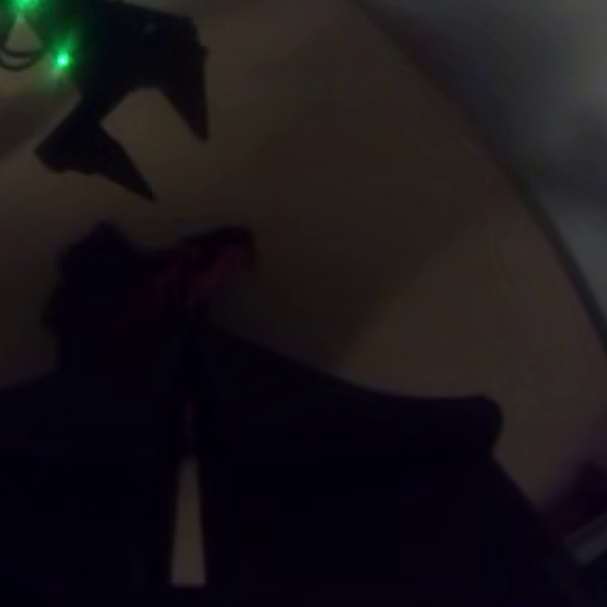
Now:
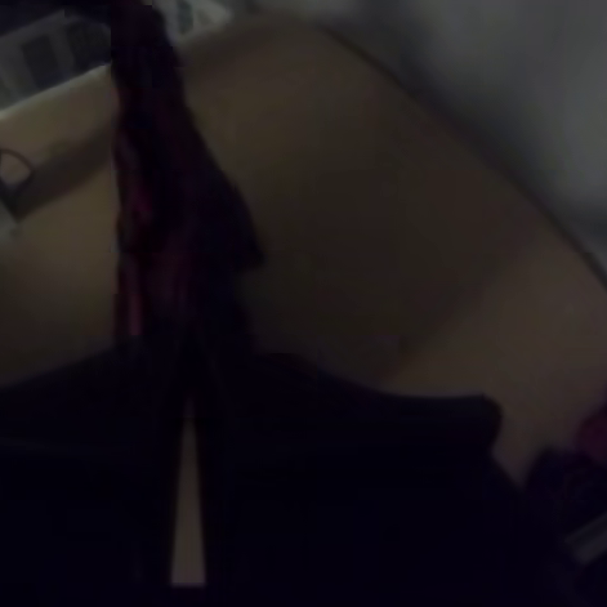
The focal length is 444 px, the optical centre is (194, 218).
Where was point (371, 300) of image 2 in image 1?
[341, 348]
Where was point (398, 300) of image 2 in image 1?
[373, 351]
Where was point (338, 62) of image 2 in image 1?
[334, 16]
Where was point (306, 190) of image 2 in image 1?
[277, 187]
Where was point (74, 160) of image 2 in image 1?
out of view
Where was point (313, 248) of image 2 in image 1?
[278, 270]
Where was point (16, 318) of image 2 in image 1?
out of view
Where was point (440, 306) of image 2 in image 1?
[421, 361]
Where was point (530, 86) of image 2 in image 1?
[564, 93]
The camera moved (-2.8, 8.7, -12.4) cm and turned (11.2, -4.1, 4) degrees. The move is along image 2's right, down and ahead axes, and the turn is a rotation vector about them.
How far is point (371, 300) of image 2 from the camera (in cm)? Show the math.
Same point in image 1: (341, 348)
Lens distortion: too large to triangulate
Estimated depth ≈ 46.3 cm
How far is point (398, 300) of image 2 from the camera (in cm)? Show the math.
Same point in image 1: (373, 351)
Lens distortion: too large to triangulate
Estimated depth ≈ 45.7 cm
